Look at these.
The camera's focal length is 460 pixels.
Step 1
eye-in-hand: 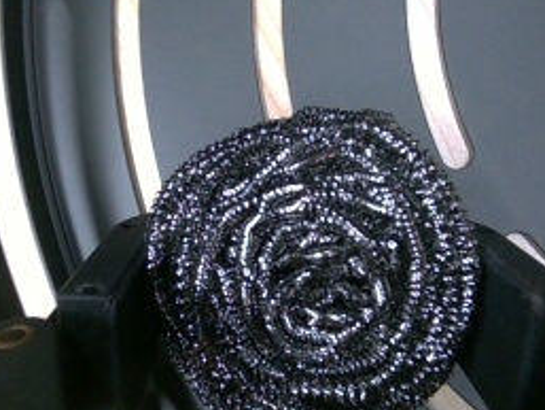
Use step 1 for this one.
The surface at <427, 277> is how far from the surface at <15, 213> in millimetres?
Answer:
124 mm
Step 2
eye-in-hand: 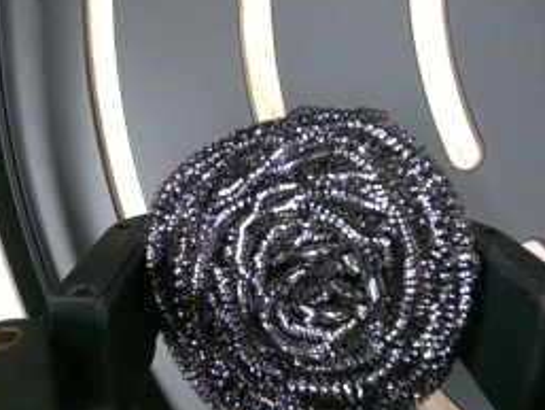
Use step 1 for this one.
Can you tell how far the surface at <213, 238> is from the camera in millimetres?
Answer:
65 mm
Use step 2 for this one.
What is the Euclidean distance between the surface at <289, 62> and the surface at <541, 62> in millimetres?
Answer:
58 mm
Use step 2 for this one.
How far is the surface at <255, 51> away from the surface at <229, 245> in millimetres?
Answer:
66 mm
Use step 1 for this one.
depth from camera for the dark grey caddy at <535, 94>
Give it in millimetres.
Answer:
119 mm
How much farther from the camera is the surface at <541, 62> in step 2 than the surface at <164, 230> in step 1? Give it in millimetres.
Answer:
39 mm
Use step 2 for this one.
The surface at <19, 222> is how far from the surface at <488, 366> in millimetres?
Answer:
114 mm
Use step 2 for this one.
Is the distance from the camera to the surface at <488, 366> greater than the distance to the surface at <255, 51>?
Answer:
no
